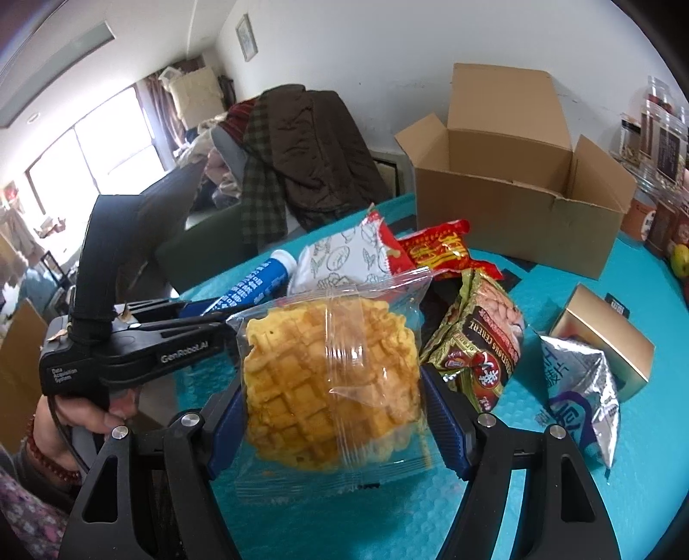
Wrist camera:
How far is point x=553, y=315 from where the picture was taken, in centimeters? Maybe 17.9 cm.
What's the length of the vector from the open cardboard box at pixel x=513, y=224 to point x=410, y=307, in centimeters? Best guess: 18.1 cm.
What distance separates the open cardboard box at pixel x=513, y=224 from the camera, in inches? About 8.3 in.
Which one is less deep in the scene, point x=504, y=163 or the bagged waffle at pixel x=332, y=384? The bagged waffle at pixel x=332, y=384 is closer to the camera.
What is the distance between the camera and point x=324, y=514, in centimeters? Roughly 11.8 cm.
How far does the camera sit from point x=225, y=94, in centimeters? Estimated at 200.3 cm.
